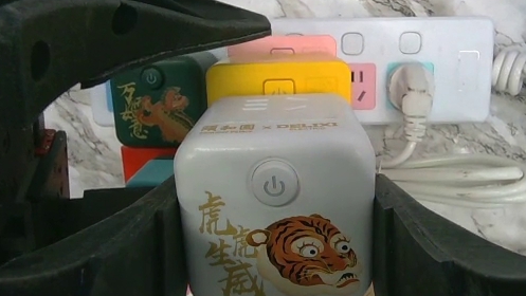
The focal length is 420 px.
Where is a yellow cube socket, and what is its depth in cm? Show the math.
Position in the image: (297, 73)
Edges: (206, 80), (350, 77)
Size in pixels = sqrt((350 - 206)^2 + (80 - 77)^2) = 144 px
True size ≈ 5.7 cm
Distance = focal length * true size / size in pixels = 420 * 5.7 / 144 = 16.6 cm
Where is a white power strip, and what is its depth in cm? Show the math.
Position in the image: (455, 45)
Edges: (382, 18), (384, 124)
Size in pixels = sqrt((384 - 382)^2 + (124 - 18)^2) = 106 px
True size ≈ 7.7 cm
Distance = focal length * true size / size in pixels = 420 * 7.7 / 106 = 30.5 cm
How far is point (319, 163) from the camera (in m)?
0.111
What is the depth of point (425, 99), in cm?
27.8
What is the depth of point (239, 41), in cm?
15.7
